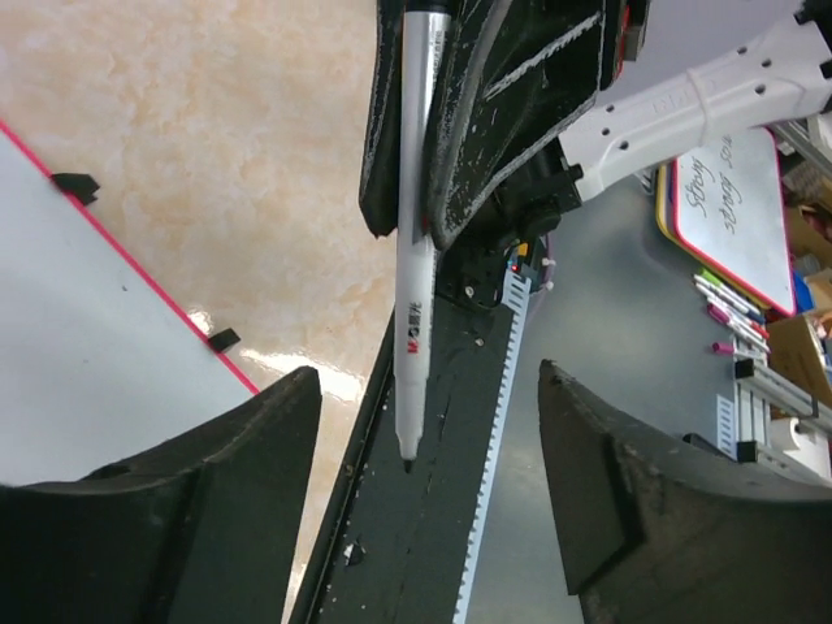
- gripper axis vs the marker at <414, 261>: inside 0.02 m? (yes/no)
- No
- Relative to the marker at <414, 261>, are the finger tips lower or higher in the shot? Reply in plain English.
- The finger tips are lower in the shot.
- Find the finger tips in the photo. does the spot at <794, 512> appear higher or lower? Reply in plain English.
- In the photo, the spot at <794, 512> appears lower than the finger tips.
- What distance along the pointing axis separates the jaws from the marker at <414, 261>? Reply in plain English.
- Along the tool axis, the marker at <414, 261> sits beyond the tool tip by 1.0 cm.
